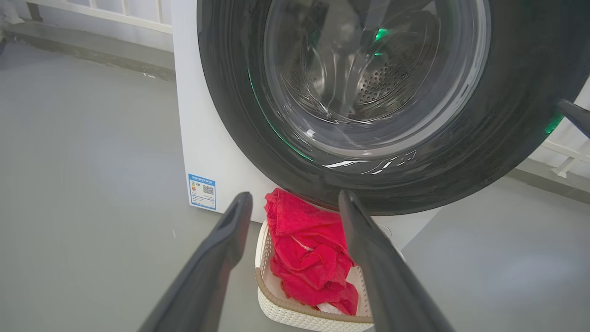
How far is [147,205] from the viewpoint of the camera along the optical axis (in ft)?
1.802

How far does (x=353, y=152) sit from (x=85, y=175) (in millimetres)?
664

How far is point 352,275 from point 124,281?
48.6 cm

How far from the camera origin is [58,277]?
38.9cm

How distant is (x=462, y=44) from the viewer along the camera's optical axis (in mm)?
313

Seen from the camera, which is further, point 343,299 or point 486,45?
point 343,299

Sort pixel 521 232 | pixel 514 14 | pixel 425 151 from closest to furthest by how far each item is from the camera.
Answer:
pixel 514 14
pixel 425 151
pixel 521 232

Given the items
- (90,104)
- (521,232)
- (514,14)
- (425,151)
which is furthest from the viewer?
(521,232)

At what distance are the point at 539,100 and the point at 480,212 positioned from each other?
3.323 feet

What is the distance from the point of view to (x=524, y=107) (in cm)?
30.0

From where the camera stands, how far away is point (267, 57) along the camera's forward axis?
34.3cm

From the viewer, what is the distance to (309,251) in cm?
49.0

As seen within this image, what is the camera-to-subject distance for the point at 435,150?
39.2 centimetres

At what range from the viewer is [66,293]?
0.378 meters

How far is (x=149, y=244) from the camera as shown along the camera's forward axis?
488 mm

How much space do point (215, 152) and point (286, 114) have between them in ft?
0.599

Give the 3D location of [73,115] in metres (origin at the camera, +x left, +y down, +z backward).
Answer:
(0.708, -0.193, -0.665)

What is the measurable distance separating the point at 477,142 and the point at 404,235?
27.2cm

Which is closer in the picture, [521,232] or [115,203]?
[115,203]

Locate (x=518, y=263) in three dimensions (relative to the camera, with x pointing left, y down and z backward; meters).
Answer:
(-0.933, 0.364, -0.885)

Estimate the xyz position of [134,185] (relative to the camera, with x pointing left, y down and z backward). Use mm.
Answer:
(429, 24, -576)

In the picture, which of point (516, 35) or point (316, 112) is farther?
point (316, 112)

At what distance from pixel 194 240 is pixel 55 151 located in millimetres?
462
